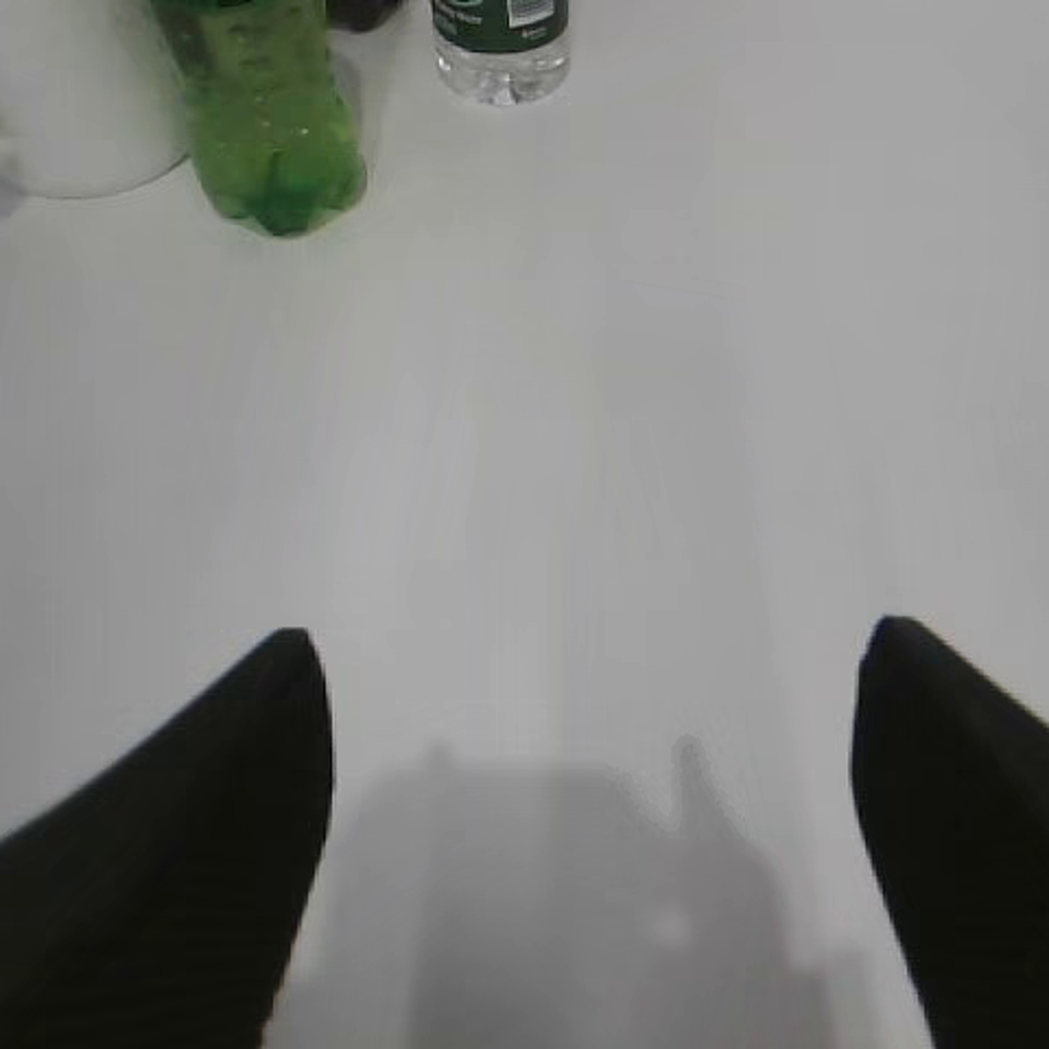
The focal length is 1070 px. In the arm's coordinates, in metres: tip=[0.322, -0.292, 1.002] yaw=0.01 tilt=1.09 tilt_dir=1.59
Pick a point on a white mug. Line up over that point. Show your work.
White mug: at (38, 99)
Going straight down, the gripper lands at: (609, 1028)
Offset right in the picture ≈ -0.190 m
Offset up in the picture ≈ 0.285 m
Picture right, in the arm's axes = (cos(yaw), sin(yaw)) = (cos(0.01), sin(0.01)) = (1.000, 0.010)
Picture up, in the arm's axes = (-sin(yaw), cos(yaw)) = (-0.010, 1.000)
Move = offset right × picture right + offset up × picture up = -0.190 × (1.000, 0.010) + 0.285 × (-0.010, 1.000) = (-0.193, 0.283) m
Goal = tip + move = (0.322, -0.292) + (-0.193, 0.283) = (0.129, -0.009) m
Length of the move = √((-0.193)² + 0.283²) = 0.343 m
Lined up already (within 0.02 m)? 0.343 ≥ 0.02, so no
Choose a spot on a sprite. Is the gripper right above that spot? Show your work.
Sprite: at (267, 110)
Going straight down, the gripper lands at: (609, 1028)
Offset right in the picture ≈ -0.109 m
Offset up in the picture ≈ 0.273 m
Picture right, in the arm's axes = (cos(yaw), sin(yaw)) = (cos(0.01), sin(0.01)) = (1.000, 0.010)
Picture up, in the arm's axes = (-sin(yaw), cos(yaw)) = (-0.010, 1.000)
Move = offset right × picture right + offset up × picture up = -0.109 × (1.000, 0.010) + 0.273 × (-0.010, 1.000) = (-0.112, 0.272) m
Goal = tip + move = (0.322, -0.292) + (-0.112, 0.272) = (0.210, -0.020) m
Length of the move = √((-0.112)² + 0.272²) = 0.294 m
Lined up (within 0.02 m)? 0.294 ≥ 0.02, so no
